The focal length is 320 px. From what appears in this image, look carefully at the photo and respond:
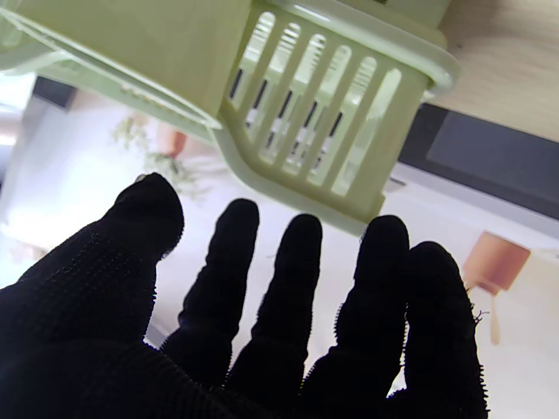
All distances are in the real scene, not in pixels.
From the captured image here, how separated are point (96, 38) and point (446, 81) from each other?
0.233 meters

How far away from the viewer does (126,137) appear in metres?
0.840

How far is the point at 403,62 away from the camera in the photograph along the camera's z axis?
9.31 inches

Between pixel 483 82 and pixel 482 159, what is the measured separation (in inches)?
9.22

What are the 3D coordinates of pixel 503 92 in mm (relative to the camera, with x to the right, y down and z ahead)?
(245, -128, 368)

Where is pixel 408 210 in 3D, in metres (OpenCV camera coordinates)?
(0.242, 0.002, 0.623)

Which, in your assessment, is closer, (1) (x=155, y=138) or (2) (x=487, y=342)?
(2) (x=487, y=342)

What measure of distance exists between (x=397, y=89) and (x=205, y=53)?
5.61 inches

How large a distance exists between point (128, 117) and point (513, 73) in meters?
0.815

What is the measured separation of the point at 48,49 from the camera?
0.736ft

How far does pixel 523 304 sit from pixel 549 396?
13.5 cm

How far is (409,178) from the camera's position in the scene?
62.2cm

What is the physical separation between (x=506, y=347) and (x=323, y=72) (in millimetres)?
547

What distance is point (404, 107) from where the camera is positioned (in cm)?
24.9

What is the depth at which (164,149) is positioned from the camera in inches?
32.44

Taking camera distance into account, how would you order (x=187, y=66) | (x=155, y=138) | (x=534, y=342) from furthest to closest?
(x=155, y=138), (x=534, y=342), (x=187, y=66)

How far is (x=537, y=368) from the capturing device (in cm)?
50.4

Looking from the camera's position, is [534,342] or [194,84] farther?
[534,342]

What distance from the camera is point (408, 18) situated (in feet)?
0.777

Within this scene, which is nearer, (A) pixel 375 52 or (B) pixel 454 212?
(A) pixel 375 52

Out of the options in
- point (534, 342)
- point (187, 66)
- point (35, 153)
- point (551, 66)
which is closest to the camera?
point (187, 66)

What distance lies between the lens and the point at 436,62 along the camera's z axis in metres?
0.229

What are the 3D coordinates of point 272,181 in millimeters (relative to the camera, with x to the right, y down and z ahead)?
(-6, -21, 239)
